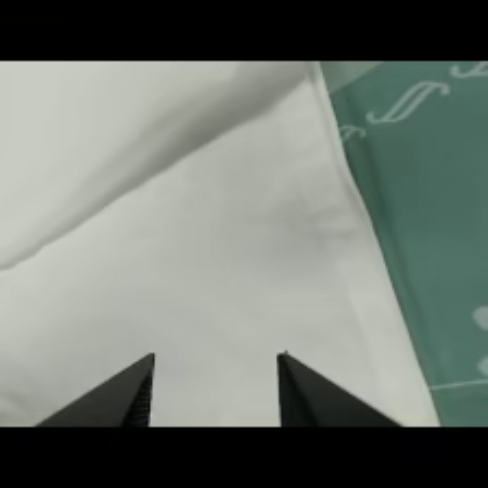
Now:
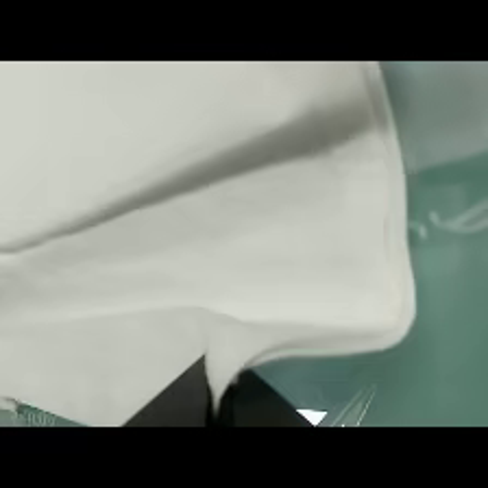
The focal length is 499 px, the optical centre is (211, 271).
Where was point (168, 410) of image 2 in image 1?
on the gripper
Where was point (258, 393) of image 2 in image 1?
on the gripper
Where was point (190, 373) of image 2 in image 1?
on the gripper
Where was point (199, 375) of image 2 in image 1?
on the gripper
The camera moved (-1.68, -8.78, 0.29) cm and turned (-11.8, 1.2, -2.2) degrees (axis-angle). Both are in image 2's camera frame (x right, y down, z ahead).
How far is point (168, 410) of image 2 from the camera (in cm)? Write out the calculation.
In image 1: it moves with the camera, so can't triangulate
Depth by eye ≈ 13.8 cm
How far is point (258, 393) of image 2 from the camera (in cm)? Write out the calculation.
In image 1: it moves with the camera, so can't triangulate
Depth by eye ≈ 15.2 cm
